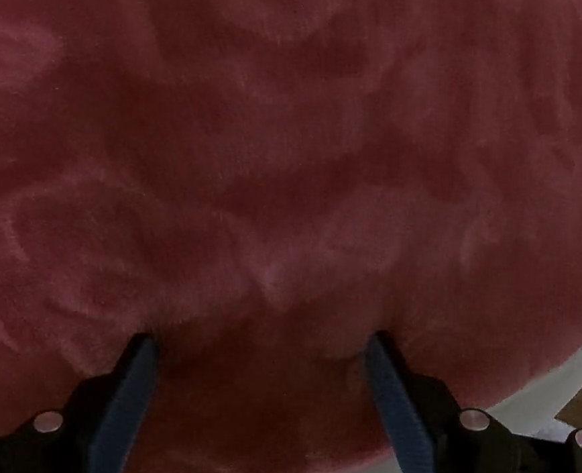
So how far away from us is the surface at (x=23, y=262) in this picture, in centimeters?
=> Estimated at 10.3 cm.
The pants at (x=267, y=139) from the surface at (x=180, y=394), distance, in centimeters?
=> Straight line: 8.1 cm.
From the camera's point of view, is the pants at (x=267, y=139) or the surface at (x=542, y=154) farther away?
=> Probably the surface at (x=542, y=154).
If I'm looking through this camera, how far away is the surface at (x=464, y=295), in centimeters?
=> The surface at (x=464, y=295) sits about 13.7 cm away.
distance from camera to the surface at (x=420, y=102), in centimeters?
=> About 12.3 cm from the camera.
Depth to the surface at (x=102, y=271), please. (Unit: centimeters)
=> Around 10.9 cm.
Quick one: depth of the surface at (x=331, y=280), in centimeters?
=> I'd estimate 12.7 cm.
